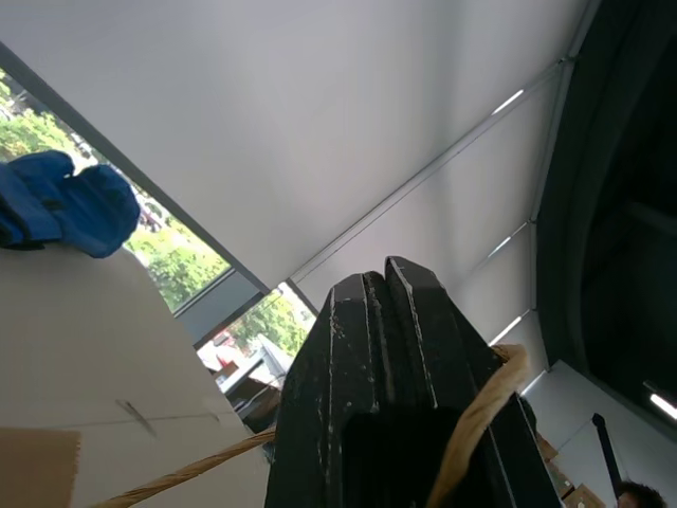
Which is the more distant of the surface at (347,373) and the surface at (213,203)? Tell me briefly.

The surface at (213,203) is the more distant one.

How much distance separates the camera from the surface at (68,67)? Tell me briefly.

Approximately 25.1 inches.

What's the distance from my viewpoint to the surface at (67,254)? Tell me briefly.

Around 23.5 inches.

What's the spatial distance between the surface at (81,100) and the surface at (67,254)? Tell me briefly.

Somewhere around 10.7 inches.

